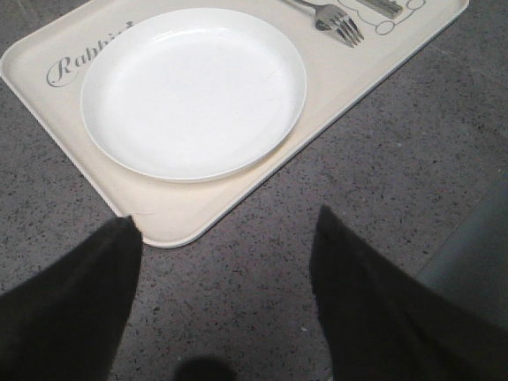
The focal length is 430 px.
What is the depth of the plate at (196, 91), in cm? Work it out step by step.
Real span ≈ 18.2 cm
Opposite edges: (80, 94), (305, 94)
Span in pixels = 305 − 80 = 225 px
Distance from the camera = focal length × real span / span in pixels = 430 × 18.2 / 225 = 34.8 cm
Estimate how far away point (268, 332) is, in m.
0.262
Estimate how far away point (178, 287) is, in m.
0.281
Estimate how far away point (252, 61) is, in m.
0.385
